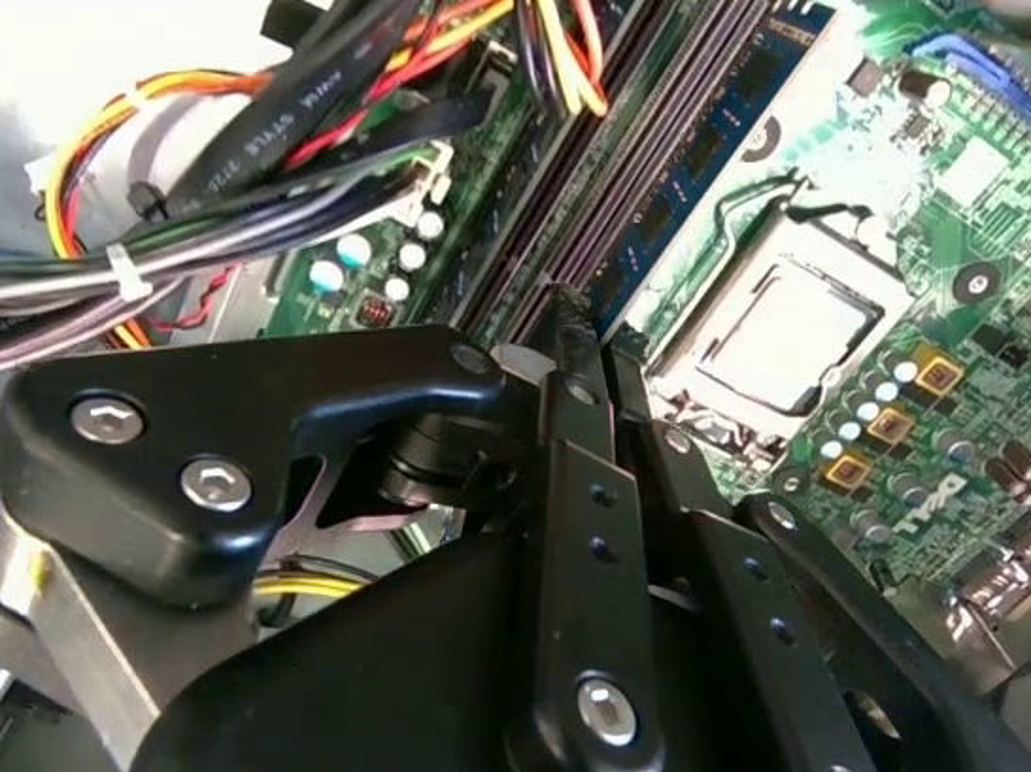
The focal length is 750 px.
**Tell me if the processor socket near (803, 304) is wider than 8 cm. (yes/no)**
no

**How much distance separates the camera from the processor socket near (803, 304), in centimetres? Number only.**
18.9

